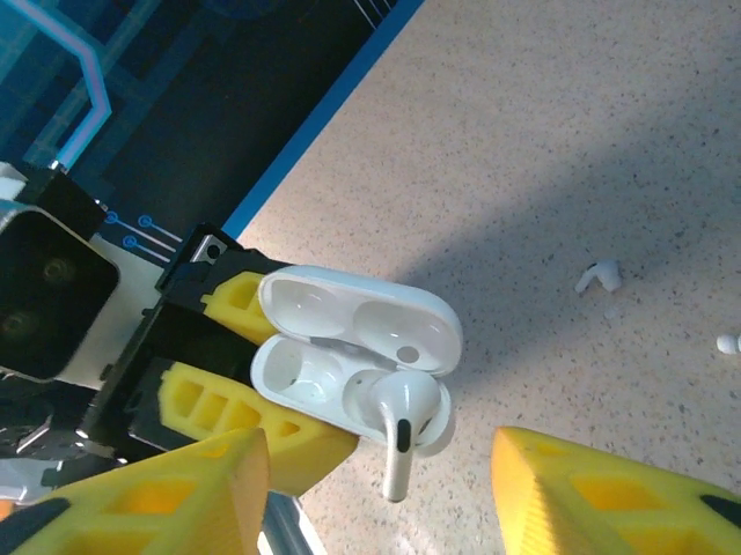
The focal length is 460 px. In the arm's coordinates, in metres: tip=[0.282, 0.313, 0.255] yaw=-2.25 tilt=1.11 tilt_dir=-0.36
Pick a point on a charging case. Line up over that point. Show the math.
Charging case: at (351, 328)
Going straight down, the gripper lands at: (412, 461)
Offset right in the image ≈ -0.013 m
Offset up in the image ≈ 0.034 m
Image right, in the arm's axes = (cos(yaw), sin(yaw)) = (cos(-2.25), sin(-2.25)) = (-0.628, -0.778)
Image up, in the arm's axes = (-sin(yaw), cos(yaw)) = (0.778, -0.628)
Move = offset right · image right + offset up · image up = -0.013 · (-0.628, -0.778) + 0.034 · (0.778, -0.628) = (0.035, -0.011) m
Target = tip + move = (0.282, 0.313) + (0.035, -0.011) = (0.317, 0.302) m
Distance to move = √(0.035² + (-0.011)²) = 0.037 m
Lined up to begin with (within 0.02 m)? 0.037 ≥ 0.02, so no
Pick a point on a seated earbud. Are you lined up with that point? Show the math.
Seated earbud: at (405, 398)
Going straight down, the gripper lands at: (412, 461)
Offset right in the image ≈ -0.001 m
Offset up in the image ≈ 0.014 m
Image right, in the arm's axes = (cos(yaw), sin(yaw)) = (cos(-2.25), sin(-2.25)) = (-0.628, -0.778)
Image up, in the arm's axes = (-sin(yaw), cos(yaw)) = (0.778, -0.628)
Move = offset right · image right + offset up · image up = -0.001 · (-0.628, -0.778) + 0.014 · (0.778, -0.628) = (0.012, -0.008) m
Target = tip + move = (0.282, 0.313) + (0.012, -0.008) = (0.294, 0.305) m
Distance to move = √(0.012² + (-0.008)²) = 0.014 m
Lined up (within 0.02 m)? 0.014 < 0.02, so yes
